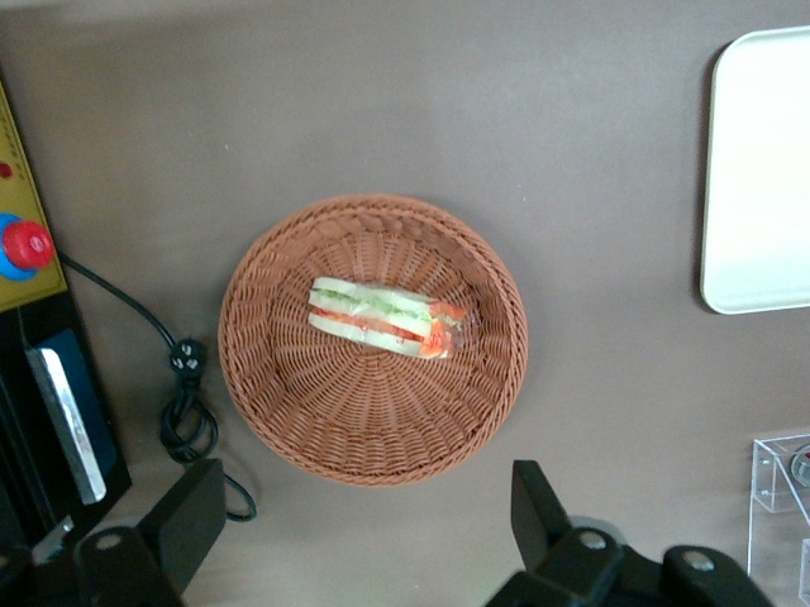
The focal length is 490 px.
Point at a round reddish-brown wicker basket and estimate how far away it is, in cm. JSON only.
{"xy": [367, 455], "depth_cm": 52.5}
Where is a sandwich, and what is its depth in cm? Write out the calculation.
Pixel: (384, 316)
Edges: (377, 347), (392, 288)
Size in the image = √((392 − 377)² + (347 − 288)²) = 61 px
True size ≈ 5.2 cm
Depth = focal length × true size ÷ size in the image = 490 × 5.2 ÷ 61 = 41.8 cm
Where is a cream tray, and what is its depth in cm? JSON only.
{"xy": [760, 177], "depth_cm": 48.2}
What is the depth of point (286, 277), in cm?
49.4
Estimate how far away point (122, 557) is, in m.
0.099
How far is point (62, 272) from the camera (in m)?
0.480
